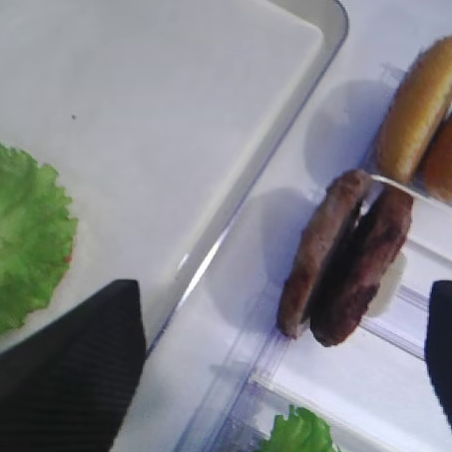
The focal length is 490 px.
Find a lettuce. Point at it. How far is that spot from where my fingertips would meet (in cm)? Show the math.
Where the fingertips would meet: pixel (287, 304), depth ≈ 12.2 cm
Lettuce: pixel (21, 226), depth ≈ 26.9 cm
Forward = object depth - fingertip depth = 26.9 - 12.2 = 14.7 cm
Right of the fingertips ≈ -14.6 cm
Down from the fingertips ≈ -1.3 cm
Distance = sqrt(forward^2 + right^2 + down^2) = sqrt(14.7^2 + (-14.6)^2 + (-1.3)^2) = 20.8 cm
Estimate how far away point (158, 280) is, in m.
0.284
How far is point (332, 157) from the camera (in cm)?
32.5
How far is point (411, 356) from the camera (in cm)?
29.2
